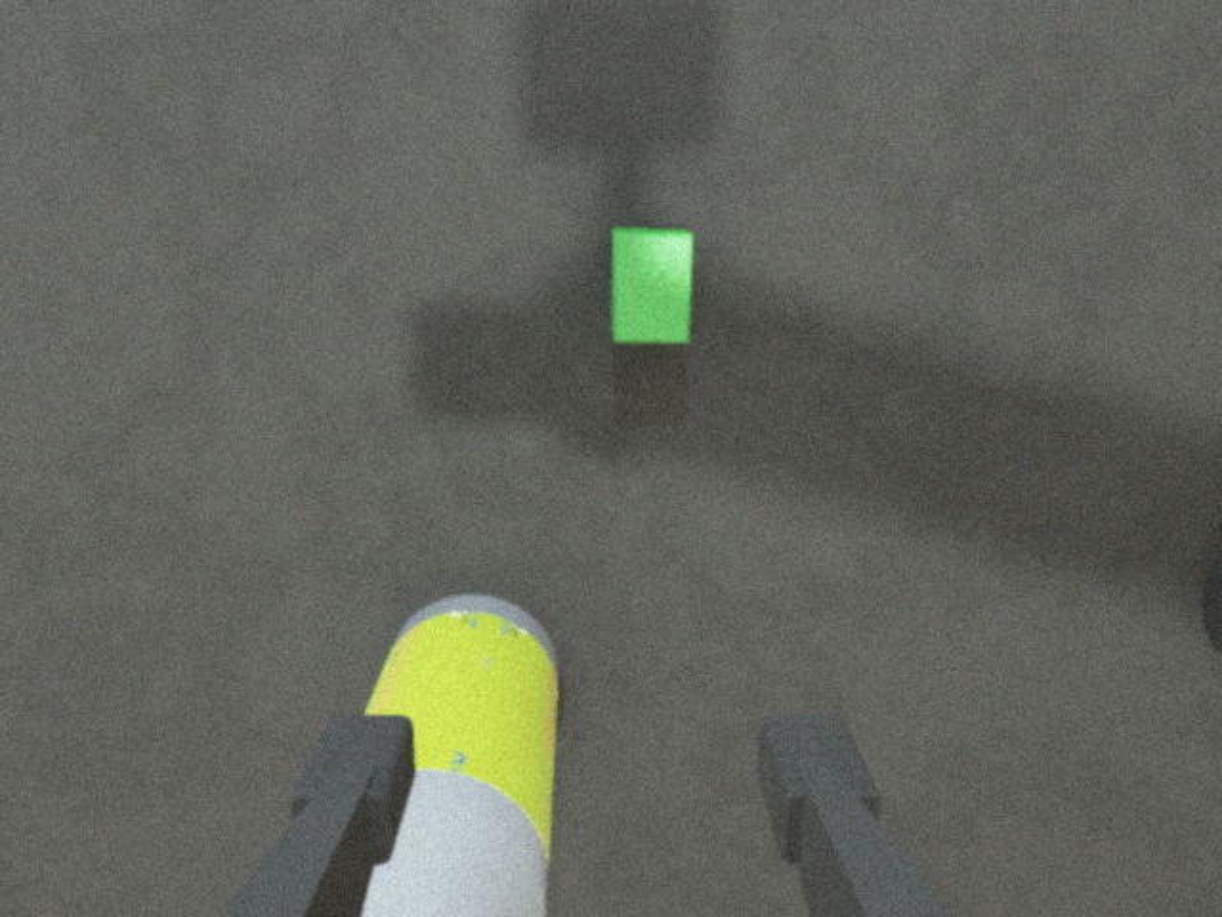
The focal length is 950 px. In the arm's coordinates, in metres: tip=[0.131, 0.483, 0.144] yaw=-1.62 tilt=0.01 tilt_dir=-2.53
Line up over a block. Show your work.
Block: at (652, 285)
Where the gripper would land: (585, 374)
Offset right in the image ≈ 0.021 m
Offset up in the image ≈ 0.037 m
Image right, in the arm's axes = (cos(yaw), sin(yaw)) = (cos(-1.62), sin(-1.62)) = (-0.049, -0.999)
Image up, in the arm's axes = (-sin(yaw), cos(yaw)) = (0.999, -0.049)
Move = offset right × image right + offset up × image up = 0.021 × (-0.049, -0.999) + 0.037 × (0.999, -0.049) = (0.036, -0.023) m
New position = tip + move = (0.131, 0.483) + (0.036, -0.023) = (0.167, 0.460) m
Distance to move = √(0.036² + (-0.023)²) = 0.043 m
Already lined up (within 0.02 m)? 0.043 ≥ 0.02, so no
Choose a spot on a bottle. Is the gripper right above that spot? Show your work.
Bottle: at (470, 763)
Where the gripper would land: (585, 374)
Offset right in the image ≈ -0.033 m
Offset up in the image ≈ -0.092 m
Image right, in the arm's axes = (cos(yaw), sin(yaw)) = (cos(-1.62), sin(-1.62)) = (-0.049, -0.999)
Image up, in the arm's axes = (-sin(yaw), cos(yaw)) = (0.999, -0.049)
Move = offset right × image right + offset up × image up = -0.033 × (-0.049, -0.999) + (-0.092) × (0.999, -0.049) = (-0.090, 0.037) m
New position = tip + move = (0.131, 0.483) + (-0.090, 0.037) = (0.041, 0.520) m
Distance to move = √((-0.090)² + 0.037²) = 0.097 m
Lined up (within 0.02 m)? 0.097 ≥ 0.02, so no
